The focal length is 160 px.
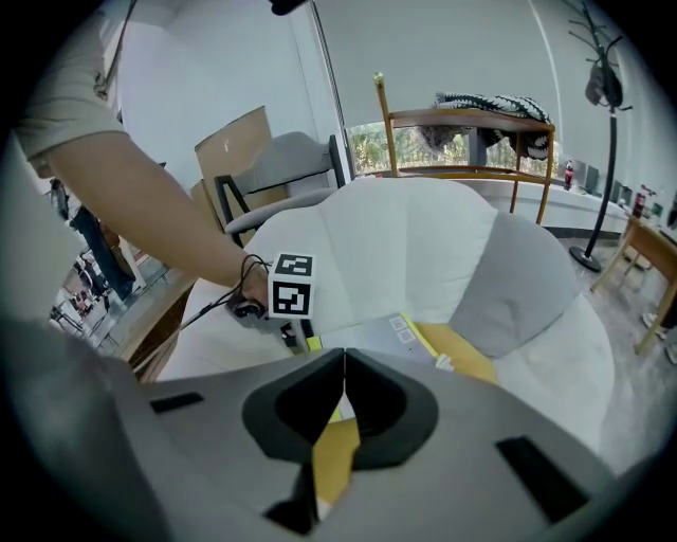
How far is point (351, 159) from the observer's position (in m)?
0.920

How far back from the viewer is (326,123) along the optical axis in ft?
2.054

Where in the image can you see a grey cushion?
[519, 286]

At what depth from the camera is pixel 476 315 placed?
27.1cm

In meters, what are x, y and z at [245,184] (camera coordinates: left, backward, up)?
(0.447, -0.614, 0.398)

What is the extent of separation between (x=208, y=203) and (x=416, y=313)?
1.421m

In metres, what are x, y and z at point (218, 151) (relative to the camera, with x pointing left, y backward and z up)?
(0.776, -0.702, 0.743)

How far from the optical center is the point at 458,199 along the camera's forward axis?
322 mm

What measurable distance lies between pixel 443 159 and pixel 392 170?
29.18 inches

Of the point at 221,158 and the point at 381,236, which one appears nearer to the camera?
the point at 381,236

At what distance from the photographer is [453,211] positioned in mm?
321

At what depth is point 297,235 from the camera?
38.4 cm

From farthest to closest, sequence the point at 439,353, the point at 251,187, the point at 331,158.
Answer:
the point at 251,187 > the point at 331,158 > the point at 439,353

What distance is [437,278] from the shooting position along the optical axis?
0.335m

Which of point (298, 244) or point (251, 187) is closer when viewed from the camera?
point (298, 244)

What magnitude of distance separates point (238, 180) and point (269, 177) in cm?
15.7

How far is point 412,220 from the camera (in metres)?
0.355

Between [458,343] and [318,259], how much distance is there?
1.199ft
